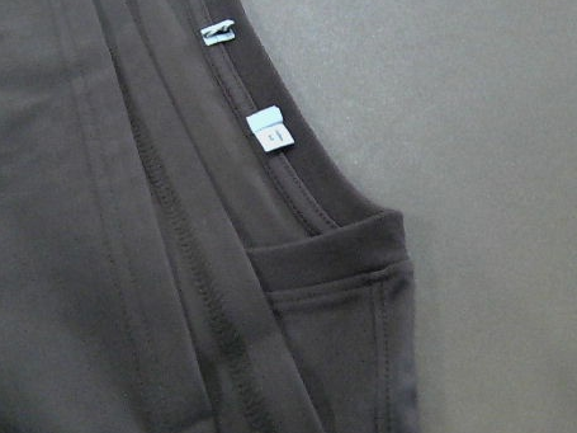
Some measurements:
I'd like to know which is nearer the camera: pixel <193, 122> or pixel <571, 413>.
pixel <571, 413>
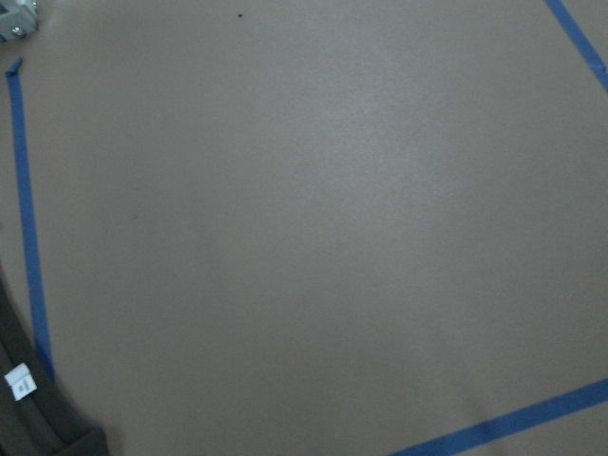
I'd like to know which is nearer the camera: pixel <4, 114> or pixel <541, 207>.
pixel <541, 207>
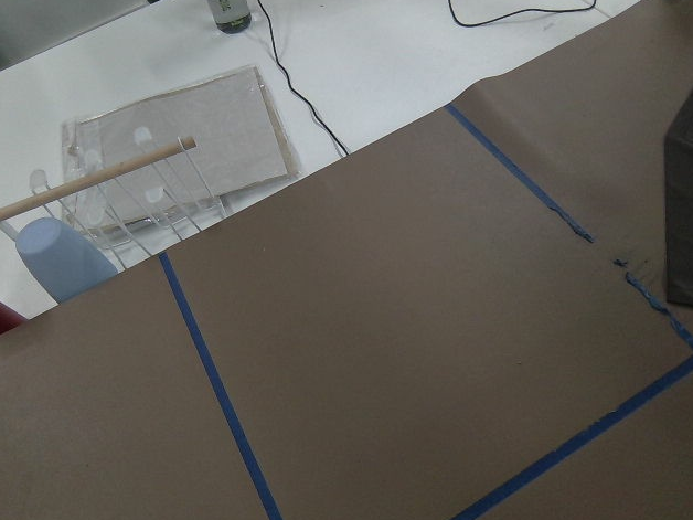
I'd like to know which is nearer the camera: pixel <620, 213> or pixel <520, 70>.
pixel <620, 213>
